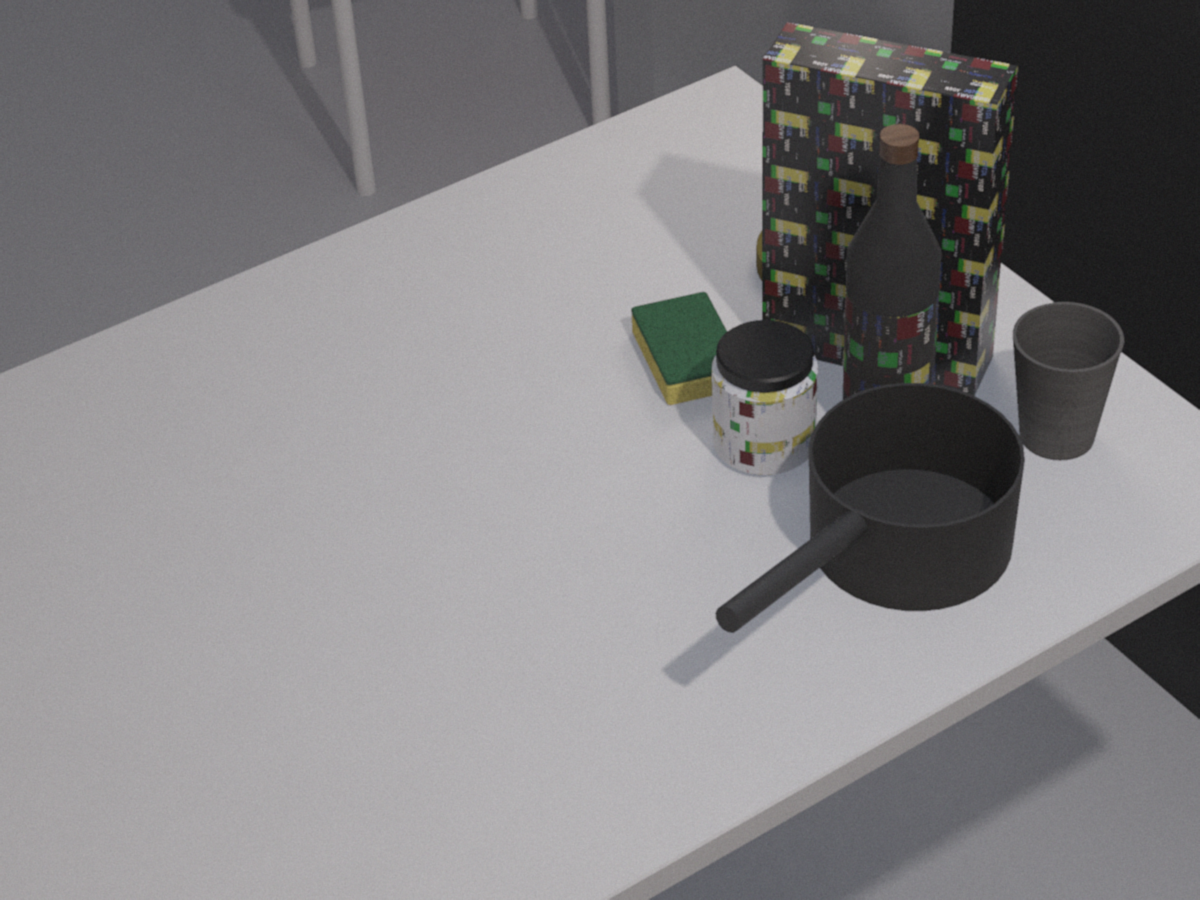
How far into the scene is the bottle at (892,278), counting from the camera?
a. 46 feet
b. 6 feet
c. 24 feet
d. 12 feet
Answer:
b. 6 feet
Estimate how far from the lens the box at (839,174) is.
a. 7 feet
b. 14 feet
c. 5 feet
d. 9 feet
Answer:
a. 7 feet
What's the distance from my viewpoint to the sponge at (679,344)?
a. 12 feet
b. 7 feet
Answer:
b. 7 feet
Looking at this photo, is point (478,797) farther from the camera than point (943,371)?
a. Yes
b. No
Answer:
b. No
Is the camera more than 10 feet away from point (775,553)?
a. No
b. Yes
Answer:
a. No
